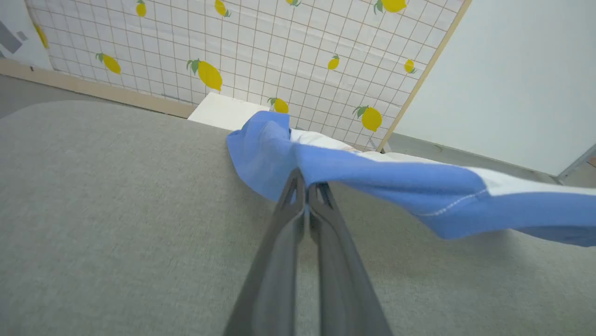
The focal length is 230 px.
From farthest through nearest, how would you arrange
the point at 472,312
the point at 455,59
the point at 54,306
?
the point at 455,59, the point at 472,312, the point at 54,306

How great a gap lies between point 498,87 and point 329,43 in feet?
2.583

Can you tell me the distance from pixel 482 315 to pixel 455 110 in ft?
3.357

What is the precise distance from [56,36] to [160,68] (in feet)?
1.148

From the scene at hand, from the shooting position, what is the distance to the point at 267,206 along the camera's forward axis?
0.795ft

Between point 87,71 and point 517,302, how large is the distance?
3.973ft

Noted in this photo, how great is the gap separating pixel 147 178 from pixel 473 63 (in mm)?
1132

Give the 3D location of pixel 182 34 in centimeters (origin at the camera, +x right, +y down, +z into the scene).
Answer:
(-35.0, -37.9, 68.3)

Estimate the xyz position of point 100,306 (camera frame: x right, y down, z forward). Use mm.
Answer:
(-136, 102, 148)

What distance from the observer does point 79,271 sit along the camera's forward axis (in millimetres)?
159

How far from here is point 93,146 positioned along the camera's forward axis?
251 millimetres

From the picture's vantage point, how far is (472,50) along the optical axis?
840mm

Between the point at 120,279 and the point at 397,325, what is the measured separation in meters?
0.222

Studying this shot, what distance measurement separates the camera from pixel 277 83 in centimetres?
77.1

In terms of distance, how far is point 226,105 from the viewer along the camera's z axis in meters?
0.777

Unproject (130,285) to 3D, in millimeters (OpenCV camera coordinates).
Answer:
(-123, 93, 162)

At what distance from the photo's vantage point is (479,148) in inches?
44.71

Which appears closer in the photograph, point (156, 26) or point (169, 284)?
point (169, 284)

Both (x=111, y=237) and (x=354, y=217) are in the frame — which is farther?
(x=354, y=217)

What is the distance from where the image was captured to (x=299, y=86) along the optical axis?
774 millimetres

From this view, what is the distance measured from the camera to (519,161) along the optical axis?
117.6 centimetres

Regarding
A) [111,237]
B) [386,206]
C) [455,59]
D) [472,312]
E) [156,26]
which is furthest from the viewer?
[455,59]

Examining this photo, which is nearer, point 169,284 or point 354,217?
point 169,284
